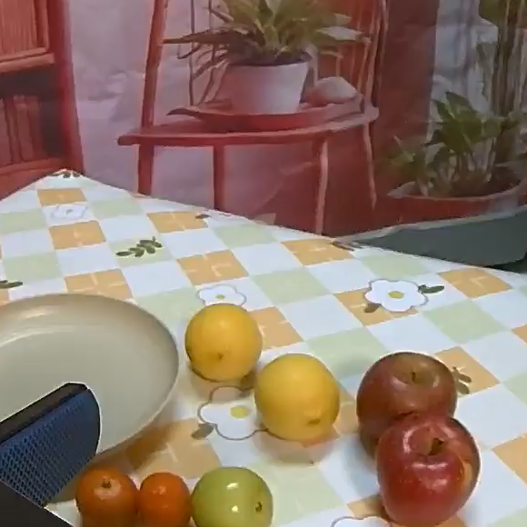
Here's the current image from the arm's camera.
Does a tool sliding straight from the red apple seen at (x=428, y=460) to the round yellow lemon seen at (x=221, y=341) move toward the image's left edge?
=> yes
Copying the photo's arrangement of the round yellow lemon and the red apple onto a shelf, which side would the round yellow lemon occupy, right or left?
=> left
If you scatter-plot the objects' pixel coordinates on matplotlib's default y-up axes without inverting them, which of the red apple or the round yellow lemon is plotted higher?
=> the red apple
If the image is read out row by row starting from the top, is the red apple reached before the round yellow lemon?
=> no
